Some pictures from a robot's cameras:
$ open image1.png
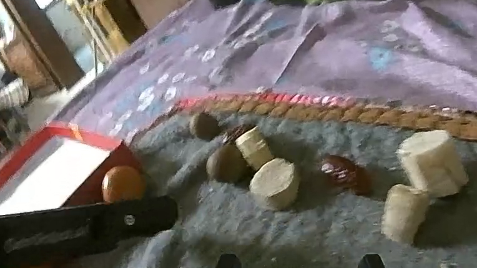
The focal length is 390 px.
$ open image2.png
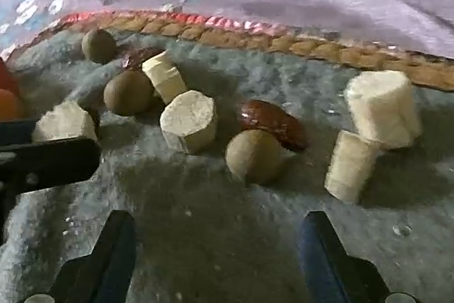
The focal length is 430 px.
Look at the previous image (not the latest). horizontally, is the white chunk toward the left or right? Right
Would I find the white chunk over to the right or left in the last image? Right
